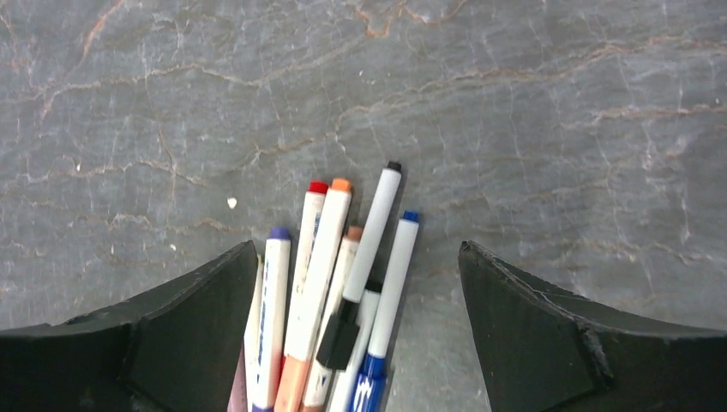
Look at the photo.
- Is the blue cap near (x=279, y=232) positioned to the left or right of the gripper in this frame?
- left
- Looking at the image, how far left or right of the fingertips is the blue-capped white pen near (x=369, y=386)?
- right 6 millimeters
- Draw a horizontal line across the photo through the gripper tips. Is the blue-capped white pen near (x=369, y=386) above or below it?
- below
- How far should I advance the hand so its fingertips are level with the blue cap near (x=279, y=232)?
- 37 millimeters
